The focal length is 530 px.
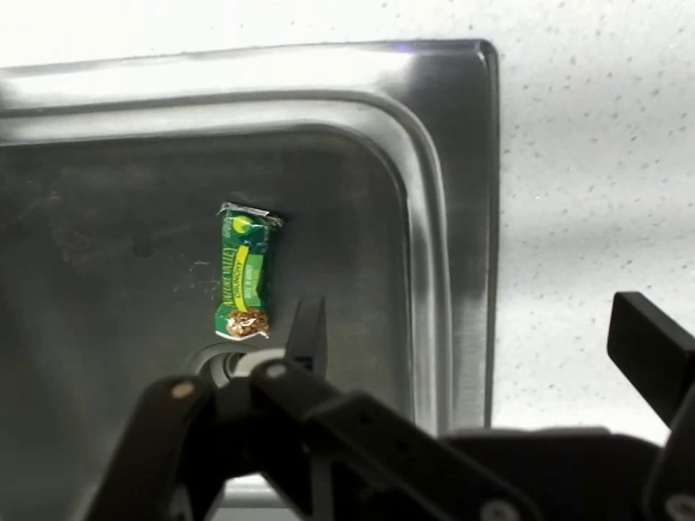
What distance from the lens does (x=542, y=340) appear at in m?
0.32

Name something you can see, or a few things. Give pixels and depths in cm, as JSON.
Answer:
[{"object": "sink", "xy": [468, 217], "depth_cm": 28.9}]

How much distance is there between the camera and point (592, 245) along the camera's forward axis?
292 mm

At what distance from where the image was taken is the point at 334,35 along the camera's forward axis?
10.11 inches

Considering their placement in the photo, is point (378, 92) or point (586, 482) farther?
point (378, 92)

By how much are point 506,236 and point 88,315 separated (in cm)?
40.0

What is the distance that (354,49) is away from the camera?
0.841 ft

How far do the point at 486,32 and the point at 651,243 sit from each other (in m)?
0.15

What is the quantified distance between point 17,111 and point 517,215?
277 mm

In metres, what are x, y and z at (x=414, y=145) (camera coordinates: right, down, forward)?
(0.035, -0.061, 0.276)

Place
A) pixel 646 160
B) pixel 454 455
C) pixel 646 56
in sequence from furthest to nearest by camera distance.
pixel 646 160 → pixel 646 56 → pixel 454 455

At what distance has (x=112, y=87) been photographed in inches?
10.91

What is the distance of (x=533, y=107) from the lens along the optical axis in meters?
0.26

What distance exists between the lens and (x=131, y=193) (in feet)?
1.47

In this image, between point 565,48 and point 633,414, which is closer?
point 565,48

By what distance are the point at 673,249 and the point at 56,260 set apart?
48.3 centimetres

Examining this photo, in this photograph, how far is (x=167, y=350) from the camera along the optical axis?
0.52 metres

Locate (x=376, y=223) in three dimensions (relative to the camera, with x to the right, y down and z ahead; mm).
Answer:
(24, -31, 436)
